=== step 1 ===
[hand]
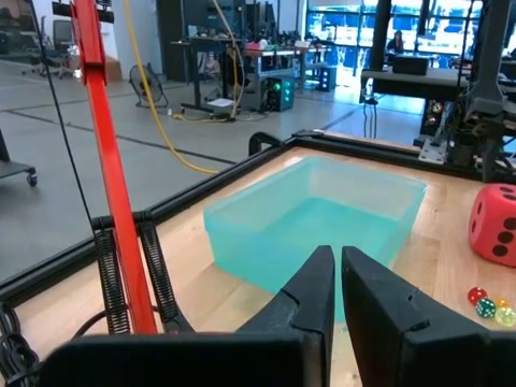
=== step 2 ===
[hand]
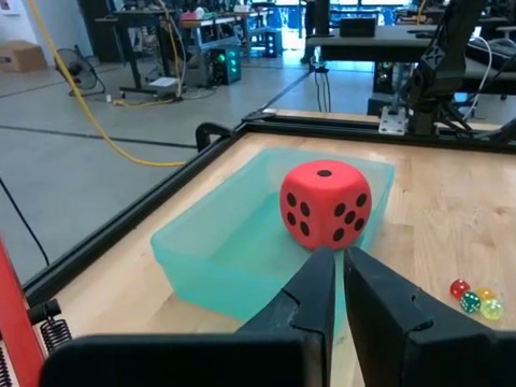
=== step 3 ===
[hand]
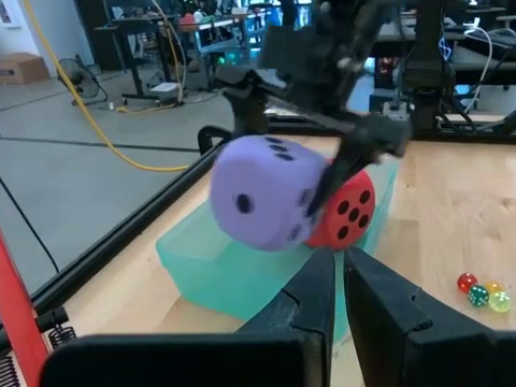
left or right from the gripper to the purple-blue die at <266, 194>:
left
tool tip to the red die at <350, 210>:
25.6 cm
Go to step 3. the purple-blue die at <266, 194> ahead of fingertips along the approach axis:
16.0 cm
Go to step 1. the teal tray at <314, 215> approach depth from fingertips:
37.9 cm
